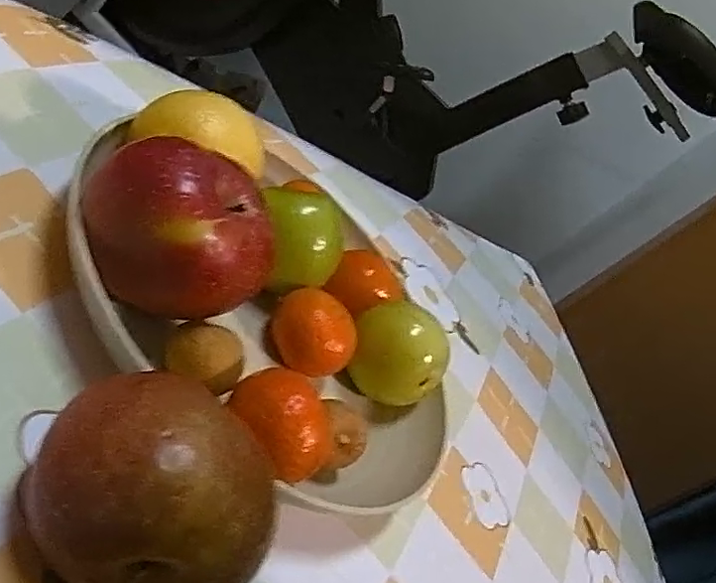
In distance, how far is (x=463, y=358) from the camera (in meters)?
0.453

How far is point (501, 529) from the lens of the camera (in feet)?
1.215

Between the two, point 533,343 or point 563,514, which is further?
point 533,343

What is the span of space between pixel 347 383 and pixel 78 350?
0.134 m

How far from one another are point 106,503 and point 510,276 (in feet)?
1.707

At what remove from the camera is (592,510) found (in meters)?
0.478

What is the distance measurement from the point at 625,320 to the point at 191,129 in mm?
759

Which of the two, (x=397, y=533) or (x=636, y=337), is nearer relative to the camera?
(x=397, y=533)

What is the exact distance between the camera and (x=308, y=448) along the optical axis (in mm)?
239

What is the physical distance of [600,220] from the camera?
1.438 m

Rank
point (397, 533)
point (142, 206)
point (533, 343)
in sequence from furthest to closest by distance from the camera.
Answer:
point (533, 343)
point (397, 533)
point (142, 206)

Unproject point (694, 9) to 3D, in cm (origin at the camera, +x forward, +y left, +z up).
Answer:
(124.6, -66.3, 55.8)

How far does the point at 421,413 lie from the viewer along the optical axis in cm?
34.0

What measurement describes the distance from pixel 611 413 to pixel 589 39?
29.99 inches

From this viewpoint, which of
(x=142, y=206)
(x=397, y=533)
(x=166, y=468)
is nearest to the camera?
(x=166, y=468)

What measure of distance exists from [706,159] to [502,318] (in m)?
1.008

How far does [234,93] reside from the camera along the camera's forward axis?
145.6 cm

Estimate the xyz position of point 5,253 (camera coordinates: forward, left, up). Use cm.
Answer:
(23.2, 11.8, 1.6)

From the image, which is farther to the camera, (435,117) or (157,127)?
(435,117)

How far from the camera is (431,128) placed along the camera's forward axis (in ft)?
4.019

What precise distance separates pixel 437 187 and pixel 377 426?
1.259m

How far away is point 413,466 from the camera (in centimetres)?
30.8

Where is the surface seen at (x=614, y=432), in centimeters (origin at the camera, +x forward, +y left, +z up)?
(94.9, -35.2, -17.1)
